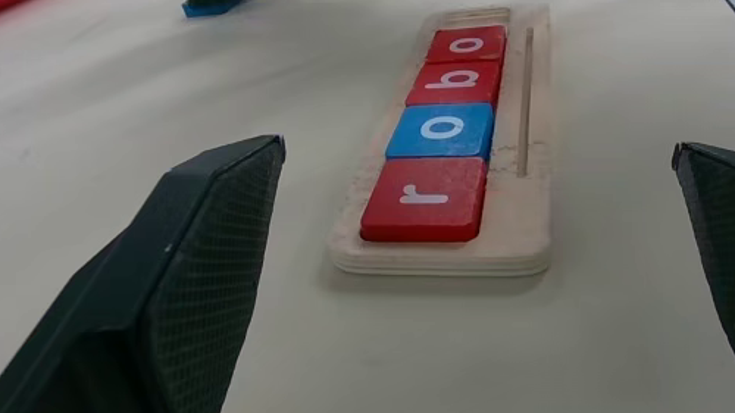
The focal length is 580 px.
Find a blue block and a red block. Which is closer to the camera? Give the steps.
Blue block: pixel (457, 128), depth ≈ 17.6 cm
Red block: pixel (425, 200), depth ≈ 15.0 cm
Depths: 15.0 < 17.6
Answer: red block
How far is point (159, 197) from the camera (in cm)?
7.0
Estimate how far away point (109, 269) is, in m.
0.06
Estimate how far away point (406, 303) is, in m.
0.14
